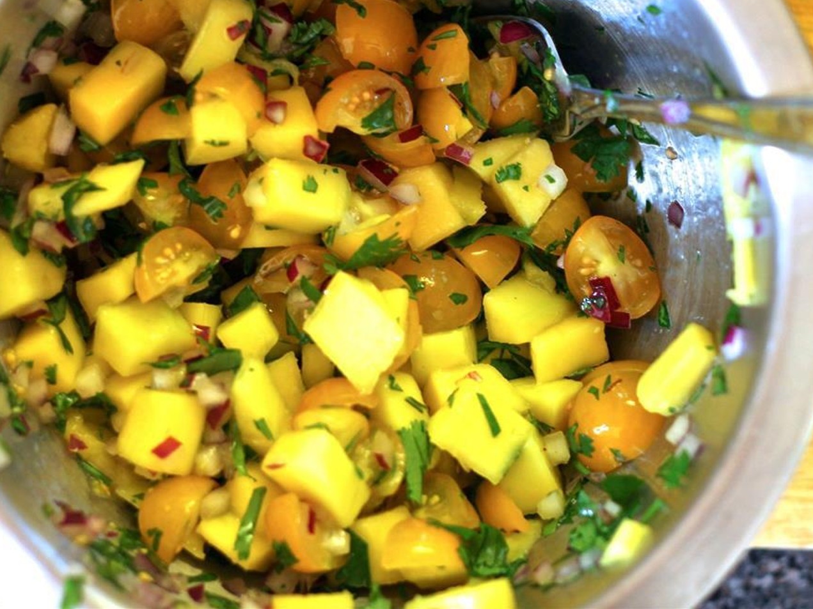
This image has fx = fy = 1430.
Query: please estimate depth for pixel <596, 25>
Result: 279 mm
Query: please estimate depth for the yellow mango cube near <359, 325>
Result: 262 mm
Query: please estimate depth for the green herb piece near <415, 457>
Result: 268 mm
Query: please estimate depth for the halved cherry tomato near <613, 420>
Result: 267 mm
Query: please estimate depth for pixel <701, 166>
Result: 262 mm
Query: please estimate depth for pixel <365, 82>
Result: 275 mm
